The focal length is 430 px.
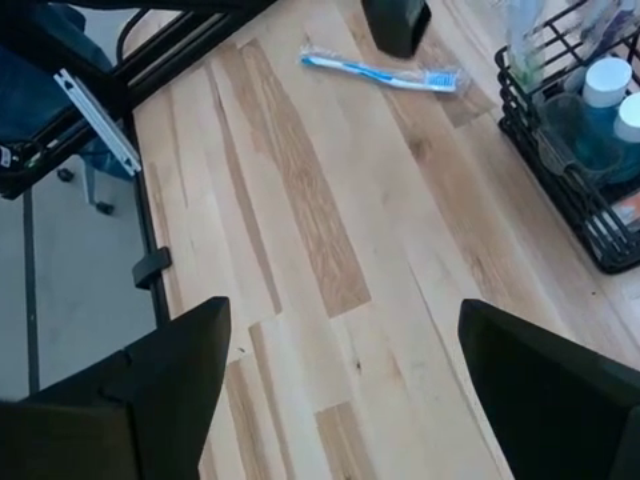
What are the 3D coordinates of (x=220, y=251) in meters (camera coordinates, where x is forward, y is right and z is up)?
(0.484, -0.112, -0.013)

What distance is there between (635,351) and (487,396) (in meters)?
0.28

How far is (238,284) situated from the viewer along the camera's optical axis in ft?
1.52

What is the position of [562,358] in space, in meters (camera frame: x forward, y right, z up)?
(0.074, 0.041, -0.020)

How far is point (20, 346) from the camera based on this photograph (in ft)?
6.11

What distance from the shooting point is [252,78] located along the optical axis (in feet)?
1.74

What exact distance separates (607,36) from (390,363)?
275mm

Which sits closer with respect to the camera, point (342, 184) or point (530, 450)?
point (530, 450)

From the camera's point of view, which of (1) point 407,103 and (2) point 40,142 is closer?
(1) point 407,103

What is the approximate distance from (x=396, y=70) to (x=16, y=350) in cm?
213.1

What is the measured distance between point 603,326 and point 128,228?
5.714 ft

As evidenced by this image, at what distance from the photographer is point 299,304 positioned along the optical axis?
425mm

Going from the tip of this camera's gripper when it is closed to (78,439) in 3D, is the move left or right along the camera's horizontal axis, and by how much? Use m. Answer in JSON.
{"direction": "left", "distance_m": 0.034}

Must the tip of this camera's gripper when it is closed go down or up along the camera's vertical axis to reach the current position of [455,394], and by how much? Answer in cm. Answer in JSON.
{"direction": "down", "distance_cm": 10.3}

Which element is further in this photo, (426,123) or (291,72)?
(291,72)

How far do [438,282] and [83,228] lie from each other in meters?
1.89

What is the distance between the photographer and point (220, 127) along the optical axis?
21.00 inches

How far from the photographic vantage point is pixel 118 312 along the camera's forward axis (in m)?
1.66

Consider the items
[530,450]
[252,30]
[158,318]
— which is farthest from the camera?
[252,30]

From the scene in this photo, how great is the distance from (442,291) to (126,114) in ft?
1.67

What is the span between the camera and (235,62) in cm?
55.1

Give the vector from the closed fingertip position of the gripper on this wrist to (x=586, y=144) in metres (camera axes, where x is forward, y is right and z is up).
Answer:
(0.171, 0.163, 0.080)

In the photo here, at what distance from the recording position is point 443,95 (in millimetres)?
416

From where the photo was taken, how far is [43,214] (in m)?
2.04

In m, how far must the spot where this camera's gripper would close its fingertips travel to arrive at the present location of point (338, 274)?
0.31

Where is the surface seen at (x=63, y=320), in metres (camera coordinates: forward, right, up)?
(1.785, -1.089, -0.342)

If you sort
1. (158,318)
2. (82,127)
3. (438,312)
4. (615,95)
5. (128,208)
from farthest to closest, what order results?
(128,208), (82,127), (158,318), (438,312), (615,95)
